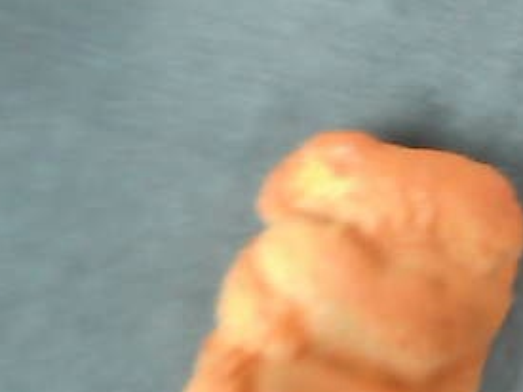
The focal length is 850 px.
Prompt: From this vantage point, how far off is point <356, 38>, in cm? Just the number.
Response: 21.4

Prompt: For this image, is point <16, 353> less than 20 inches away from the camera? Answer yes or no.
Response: yes

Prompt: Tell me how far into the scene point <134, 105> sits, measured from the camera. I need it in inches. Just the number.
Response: 8.9

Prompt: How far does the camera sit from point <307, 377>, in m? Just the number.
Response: 0.162

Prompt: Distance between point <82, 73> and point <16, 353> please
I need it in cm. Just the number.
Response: 7.5

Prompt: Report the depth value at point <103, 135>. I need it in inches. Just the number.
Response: 8.9

